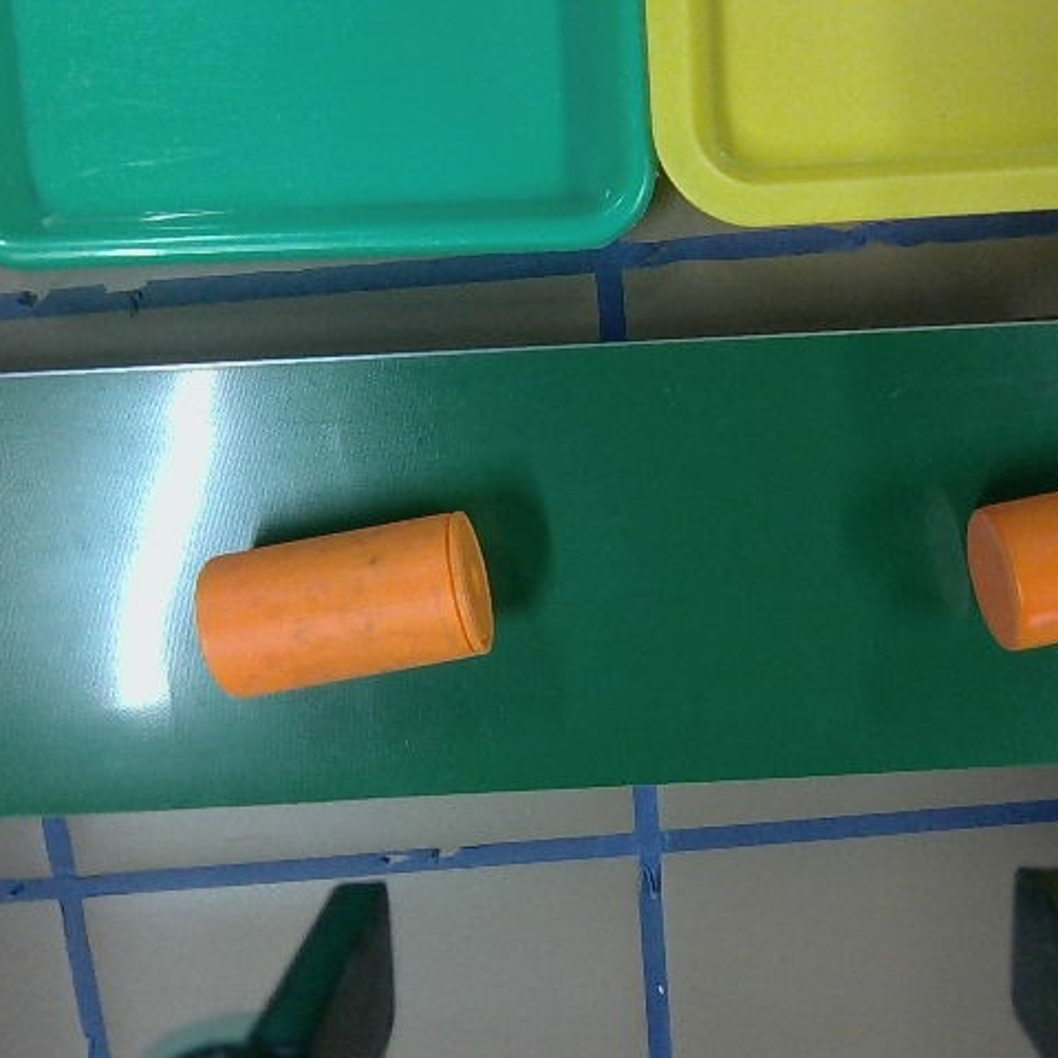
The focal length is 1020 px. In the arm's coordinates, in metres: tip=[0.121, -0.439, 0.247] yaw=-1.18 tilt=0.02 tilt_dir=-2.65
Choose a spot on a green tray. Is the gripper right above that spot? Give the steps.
Green tray: pixel (113, 131)
Spot straight below the gripper: (656, 641)
Gap right in the picture ≈ -0.194 m
Gap up in the picture ≈ 0.183 m
Picture right, in the arm's axes = (cos(yaw), sin(yaw)) = (cos(-1.18), sin(-1.18)) = (0.381, -0.925)
Picture up, in the arm's axes = (-sin(yaw), cos(yaw)) = (0.925, 0.381)
Move = gap right × picture right + gap up × picture up = -0.194 × (0.381, -0.925) + 0.183 × (0.925, 0.381) = (0.095, 0.249) m
Target = tip + move = (0.121, -0.439) + (0.095, 0.249) = (0.216, -0.190) m
Distance to move = √(0.095² + 0.249²) = 0.267 m
Lined up (within 0.02 m)? 0.267 ≥ 0.02, so no
